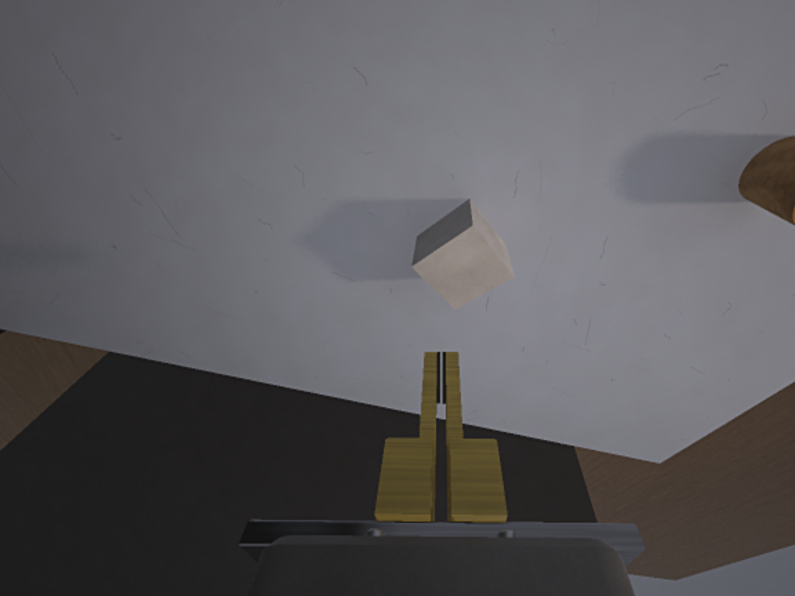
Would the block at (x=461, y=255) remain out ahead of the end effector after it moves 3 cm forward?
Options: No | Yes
Yes
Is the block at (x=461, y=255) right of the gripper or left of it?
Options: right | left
right
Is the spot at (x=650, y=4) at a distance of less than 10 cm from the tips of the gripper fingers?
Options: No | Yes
No
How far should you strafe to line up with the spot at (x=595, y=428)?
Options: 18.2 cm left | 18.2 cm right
18.2 cm right
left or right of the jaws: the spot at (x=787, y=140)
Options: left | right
right
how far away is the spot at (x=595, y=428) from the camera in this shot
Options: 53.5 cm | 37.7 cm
37.7 cm
